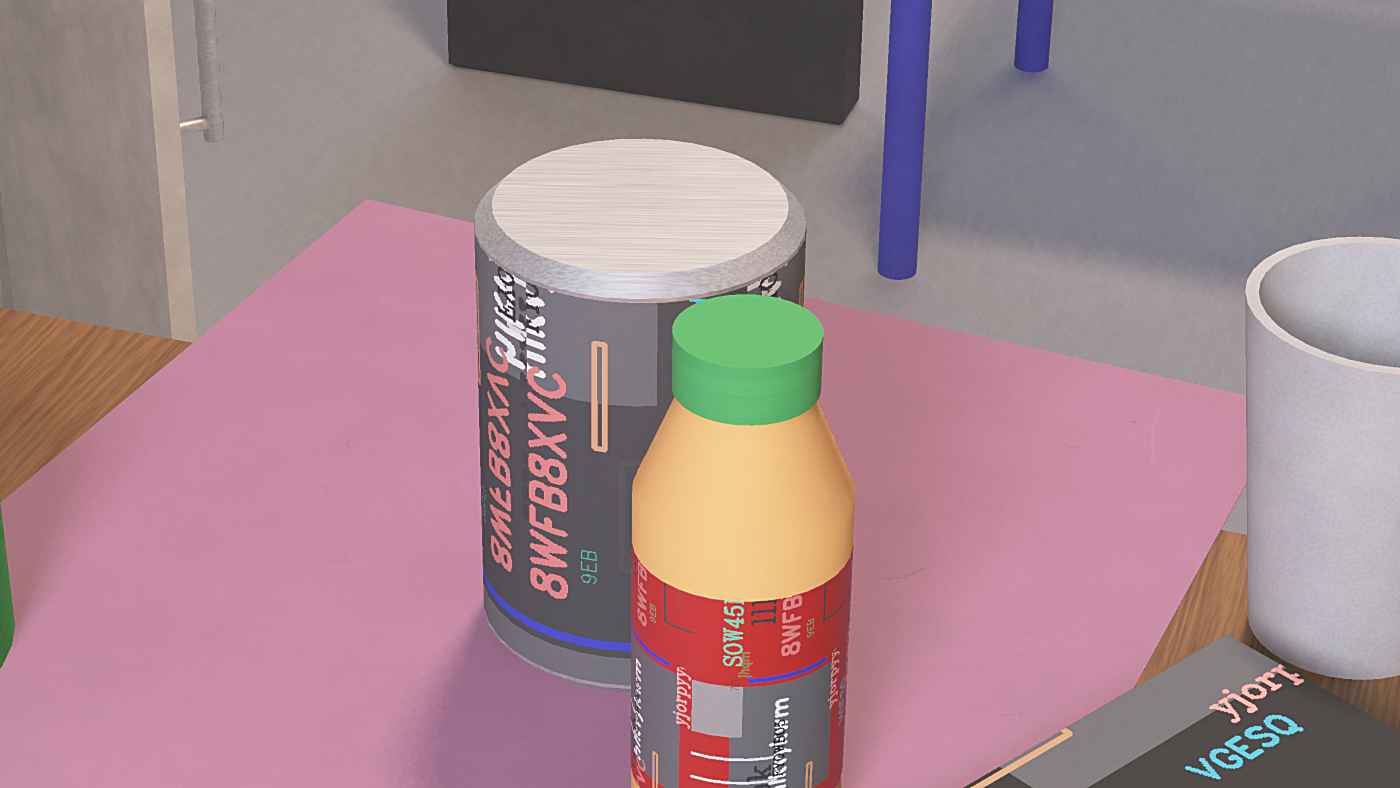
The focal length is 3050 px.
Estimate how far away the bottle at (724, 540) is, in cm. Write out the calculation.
Actual span ≈ 4.5 cm
Edges: (632, 540), (852, 540)
Apparent span = 852 − 632 = 220 px
Distance = focal length × actual span / apparent span = 3050 × 4.5 / 220 = 62.4 cm
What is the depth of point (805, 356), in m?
0.596
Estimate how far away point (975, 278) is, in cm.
216.5
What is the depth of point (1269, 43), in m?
2.527
